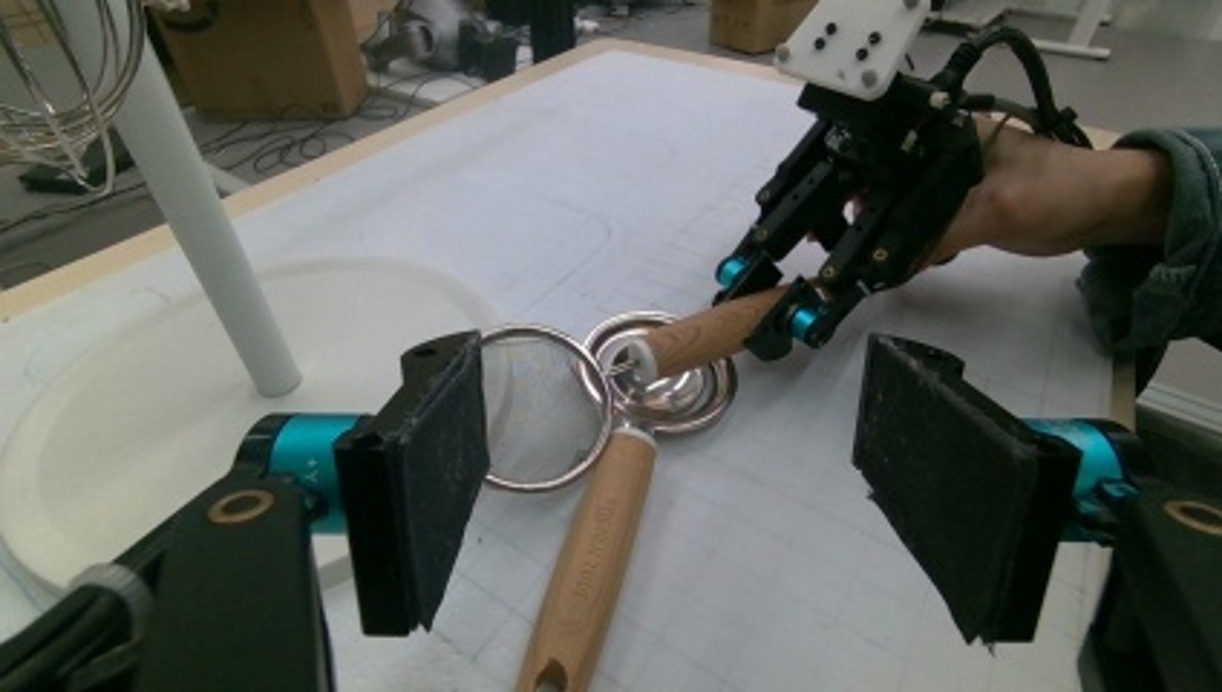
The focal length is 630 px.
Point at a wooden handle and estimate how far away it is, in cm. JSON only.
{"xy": [592, 566], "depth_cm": 20.7}
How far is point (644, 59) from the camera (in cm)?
68.5
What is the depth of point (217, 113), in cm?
216.5
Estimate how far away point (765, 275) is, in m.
0.310
